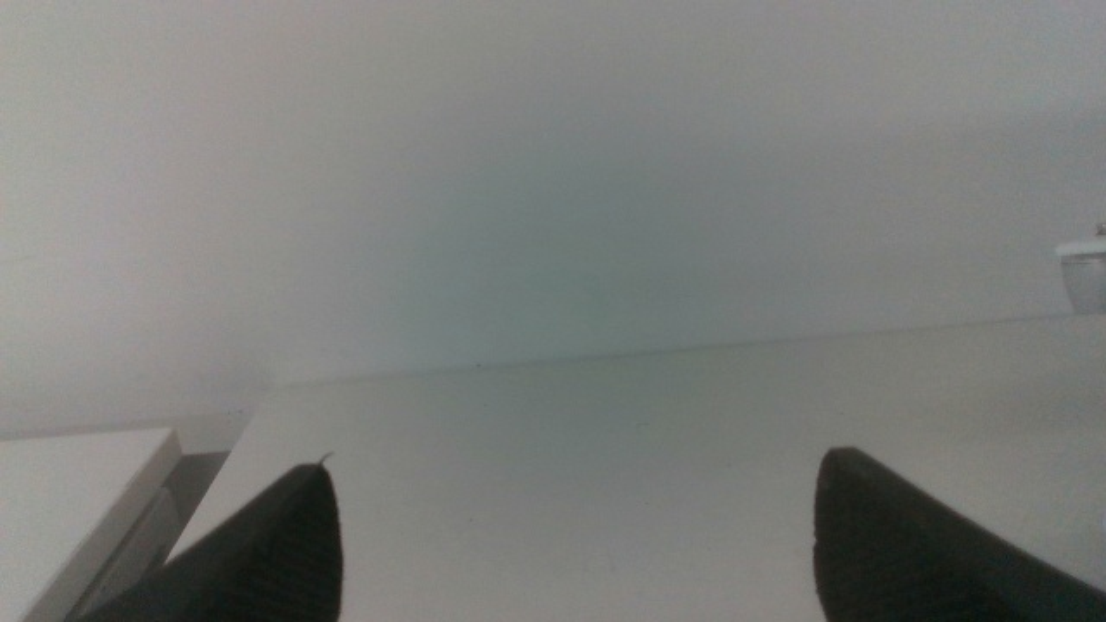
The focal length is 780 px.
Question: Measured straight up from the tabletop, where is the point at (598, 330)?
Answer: It's 1.0in up.

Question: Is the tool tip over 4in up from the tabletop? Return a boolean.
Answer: True.

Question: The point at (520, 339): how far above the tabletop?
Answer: It's 0.9in up.

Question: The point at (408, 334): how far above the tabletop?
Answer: It's 1.5in up.

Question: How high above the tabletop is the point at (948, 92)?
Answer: Its height is 7.7in.

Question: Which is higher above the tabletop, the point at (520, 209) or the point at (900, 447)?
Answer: It's the point at (520, 209).

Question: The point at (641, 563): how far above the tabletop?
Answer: Its height is 0.0in.

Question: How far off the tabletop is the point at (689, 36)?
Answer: It's 10.0in up.

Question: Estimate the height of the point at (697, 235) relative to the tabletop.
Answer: It's 4.0in up.

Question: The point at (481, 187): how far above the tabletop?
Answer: It's 6.1in up.

